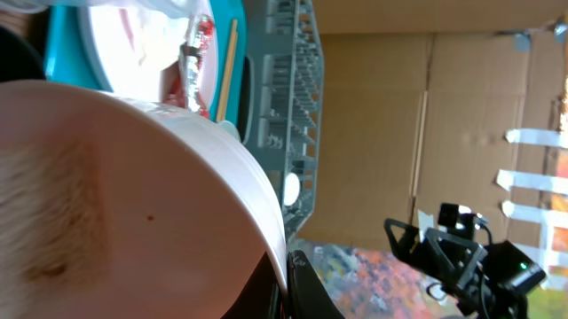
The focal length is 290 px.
Tell me the distance from the viewpoint to the point at x=372, y=267. Give it in cm.
=> around 106.3 centimetres
Which of the two, the point at x=175, y=36 or the point at x=154, y=239, is further from the camera?
=> the point at x=175, y=36
Quick one: depth of the point at x=478, y=268 (cm)?
=> around 44.6 centimetres
What's the camera's distance to the point at x=223, y=301 (cm)?
=> around 13.0 centimetres
From this vantage point, how far off is the point at x=417, y=98 (cm)?
=> around 100.2 centimetres
How far from the camera would you say the point at x=533, y=147 is (cm)?
=> around 93.1 centimetres
